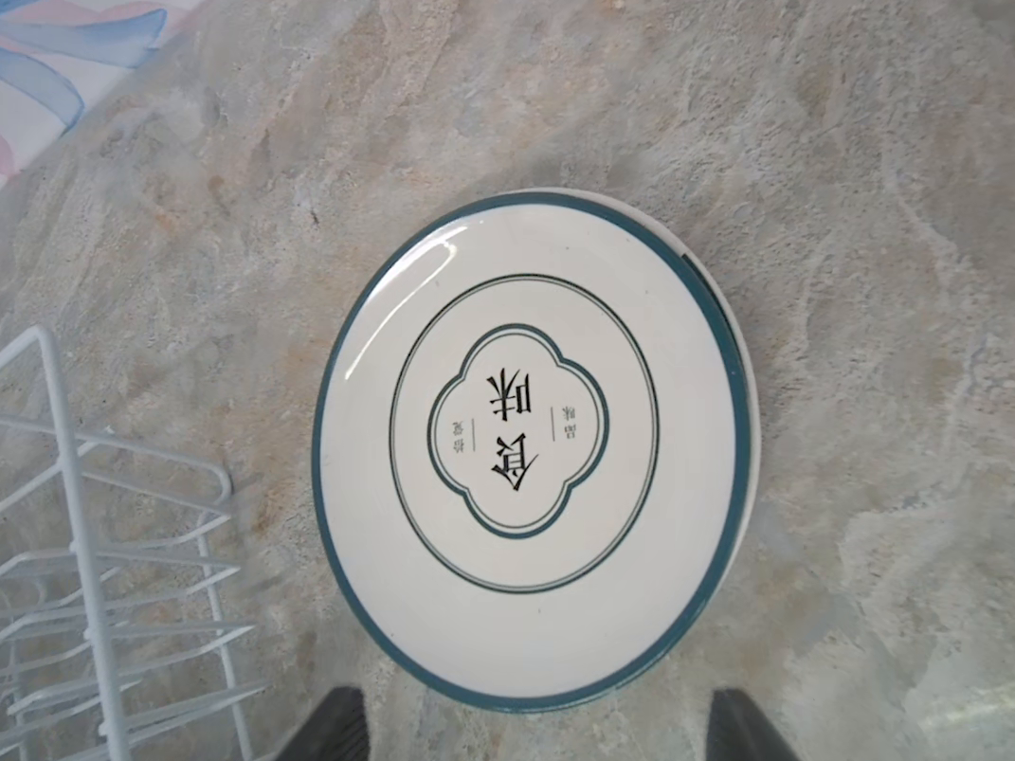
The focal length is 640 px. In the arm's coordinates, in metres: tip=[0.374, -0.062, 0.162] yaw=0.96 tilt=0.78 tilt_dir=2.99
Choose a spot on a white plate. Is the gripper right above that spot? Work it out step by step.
White plate: pixel (536, 433)
Going straight down, the gripper lands at: (678, 606)
Gap right in the image ≈ -0.054 m
Gap up in the image ≈ 0.055 m
Image right, in the arm's axes = (cos(yaw), sin(yaw)) = (cos(0.96), sin(0.96)) = (0.574, 0.819)
Image up, in the arm's axes = (-sin(yaw), cos(yaw)) = (-0.819, 0.574)
Move = gap right × image right + gap up × image up = -0.054 × (0.574, 0.819) + 0.055 × (-0.819, 0.574) = (-0.076, -0.013) m
Target = tip + move = (0.374, -0.062) + (-0.076, -0.013) = (0.298, -0.075) m
Length of the move = √((-0.076)² + (-0.013)²) = 0.077 m
Lined up (within 0.02 m)? 0.077 ≥ 0.02, so no
